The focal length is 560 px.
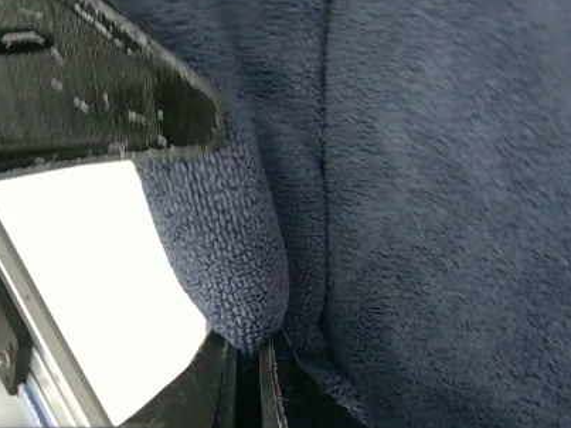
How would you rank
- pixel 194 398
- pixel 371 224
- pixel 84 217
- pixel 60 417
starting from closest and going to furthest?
pixel 194 398, pixel 371 224, pixel 84 217, pixel 60 417

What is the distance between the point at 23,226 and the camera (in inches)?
13.16

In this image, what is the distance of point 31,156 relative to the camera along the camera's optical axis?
0.347ft

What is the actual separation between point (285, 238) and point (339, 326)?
0.089 ft

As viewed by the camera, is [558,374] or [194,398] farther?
[558,374]

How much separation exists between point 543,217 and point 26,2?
0.331 feet

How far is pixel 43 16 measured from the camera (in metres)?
0.098

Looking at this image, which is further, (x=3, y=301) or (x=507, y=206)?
(x=3, y=301)

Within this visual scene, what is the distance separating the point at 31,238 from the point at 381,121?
26.9 centimetres

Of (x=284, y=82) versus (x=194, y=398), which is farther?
(x=284, y=82)

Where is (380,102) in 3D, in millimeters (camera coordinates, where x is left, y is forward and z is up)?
(-20, 125, 24)

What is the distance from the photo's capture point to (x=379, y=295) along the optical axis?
134mm

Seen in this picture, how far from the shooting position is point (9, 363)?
37.2cm

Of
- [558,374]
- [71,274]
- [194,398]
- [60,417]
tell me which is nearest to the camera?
[194,398]

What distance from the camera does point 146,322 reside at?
0.241 metres

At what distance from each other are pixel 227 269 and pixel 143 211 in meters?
0.117

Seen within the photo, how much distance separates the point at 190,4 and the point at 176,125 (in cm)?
3.0

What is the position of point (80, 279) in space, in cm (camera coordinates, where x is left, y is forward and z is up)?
(10.8, 28.5, -3.5)

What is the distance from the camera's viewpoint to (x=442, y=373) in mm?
126

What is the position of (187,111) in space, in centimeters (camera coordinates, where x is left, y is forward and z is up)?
(1.9, 10.8, 1.9)

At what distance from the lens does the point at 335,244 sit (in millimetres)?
139

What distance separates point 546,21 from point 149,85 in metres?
0.071

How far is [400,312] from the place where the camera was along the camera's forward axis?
0.428 feet
